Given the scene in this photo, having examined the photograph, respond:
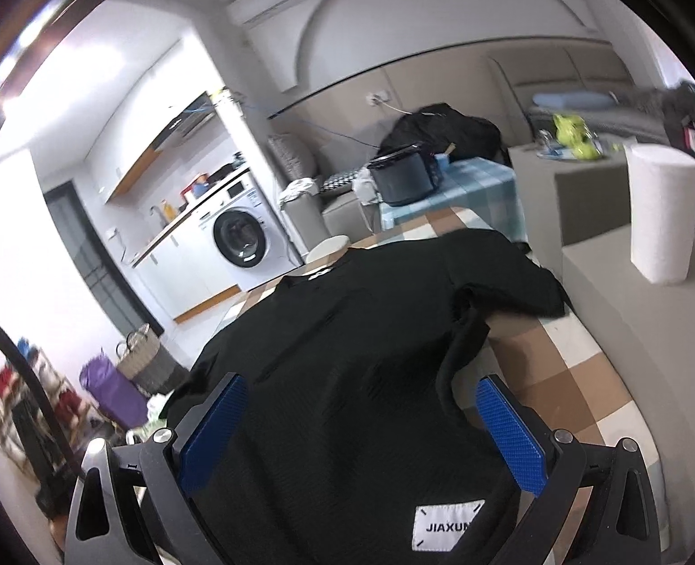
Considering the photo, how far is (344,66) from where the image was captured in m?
1.860

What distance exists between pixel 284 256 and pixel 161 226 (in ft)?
5.466

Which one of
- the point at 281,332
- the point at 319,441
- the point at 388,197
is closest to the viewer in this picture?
the point at 319,441

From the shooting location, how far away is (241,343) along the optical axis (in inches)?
20.00

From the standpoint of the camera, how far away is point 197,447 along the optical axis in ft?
0.224

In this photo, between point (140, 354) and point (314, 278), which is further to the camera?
point (140, 354)

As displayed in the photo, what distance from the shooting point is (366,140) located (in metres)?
2.140

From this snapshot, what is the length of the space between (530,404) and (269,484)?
0.271m

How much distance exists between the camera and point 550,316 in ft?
0.791

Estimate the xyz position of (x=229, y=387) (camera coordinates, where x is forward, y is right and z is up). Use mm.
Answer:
(103, -50, -43)

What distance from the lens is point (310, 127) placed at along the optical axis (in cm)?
213.8

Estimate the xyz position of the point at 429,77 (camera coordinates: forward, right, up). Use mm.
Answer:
(1831, 672, 1803)

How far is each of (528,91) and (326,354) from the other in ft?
8.450

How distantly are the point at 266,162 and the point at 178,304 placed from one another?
1800 mm

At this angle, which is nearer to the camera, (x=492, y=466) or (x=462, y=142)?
(x=492, y=466)

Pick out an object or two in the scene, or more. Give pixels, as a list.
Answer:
- paper towel roll [659, 215]

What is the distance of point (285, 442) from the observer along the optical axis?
264 millimetres

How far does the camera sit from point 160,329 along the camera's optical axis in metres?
2.488
